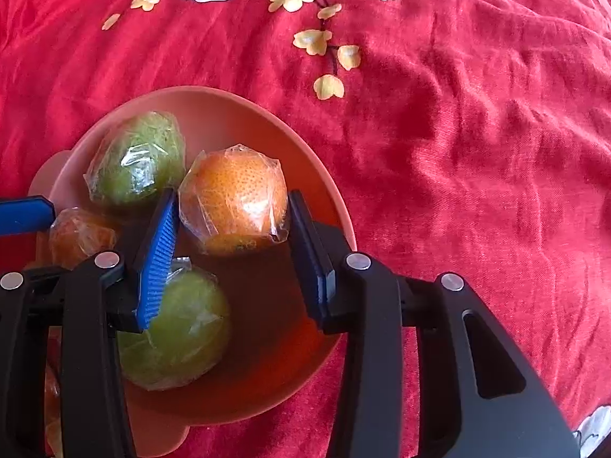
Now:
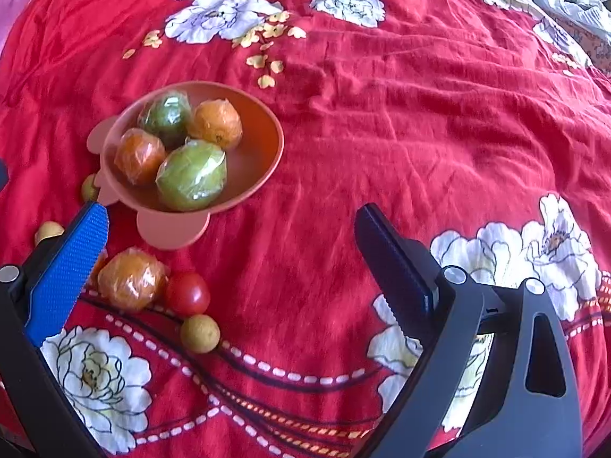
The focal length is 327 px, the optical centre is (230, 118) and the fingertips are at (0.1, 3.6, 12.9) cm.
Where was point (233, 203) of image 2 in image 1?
[236, 420]
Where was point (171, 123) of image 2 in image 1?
[137, 195]
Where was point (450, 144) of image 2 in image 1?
[600, 246]
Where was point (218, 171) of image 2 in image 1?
[210, 339]
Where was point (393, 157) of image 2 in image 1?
[536, 297]
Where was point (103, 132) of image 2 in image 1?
[46, 183]
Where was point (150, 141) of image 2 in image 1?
[88, 246]
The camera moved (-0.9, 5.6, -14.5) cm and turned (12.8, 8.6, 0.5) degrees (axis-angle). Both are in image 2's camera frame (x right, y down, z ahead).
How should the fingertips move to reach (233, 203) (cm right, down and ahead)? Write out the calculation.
Same point in image 1: (236, 420)
Lens distortion: too large to triangulate
Estimated depth ≈ 19.1 cm
Right of the camera = (x − centre x) × depth ÷ focal length = (233 − 230) × 19.1 ÷ 327 = 0.2 cm
Down from the camera = (y − centre y) × depth ÷ focal length = (203 − 118) × 19.1 ÷ 327 = 5.0 cm
From the fingertips = (right, down, depth) − fingertips = (0.2, 5.0, 19.1) − (0.1, 3.6, 12.9) = (0.1, 1.4, 6.2) cm
Would closing now pinch that exact spot? no
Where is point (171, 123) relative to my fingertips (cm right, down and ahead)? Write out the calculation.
Same point in image 1: (137, 195)
Lens distortion: small
Corrected for the turn = (137, 195) rotated by (-12.8, -8.6, -0.5) degrees = (71, 287)
Parallax in y = 287 − 123 = 164 px
Pixels from centre = 287 − 118 = 169 px
Depth = (focal length × move down − pixels from centre × move ahead) ÷ parallax = (327 × 5.6 − 169 × (-14.5)) ÷ 164 = (1831.2 − (-2450.5)) ÷ 164 = 4281.7 ÷ 164 = 26.1 cm
Right of the camera = (x − centre x) × depth ÷ focal length = (171 − 230) × 26.1 ÷ 327 = -4.7 cm
Down from the camera = (y − centre y) × depth ÷ focal length = (123 − 118) × 26.1 ÷ 327 = 0.4 cm
From the fingertips = (right, down, depth) − fingertips = (-4.7, 0.4, 26.1) − (0.1, 3.6, 12.9) = (-4.8, -3.2, 13.2) cm
Would closing now pinch that exact spot? no
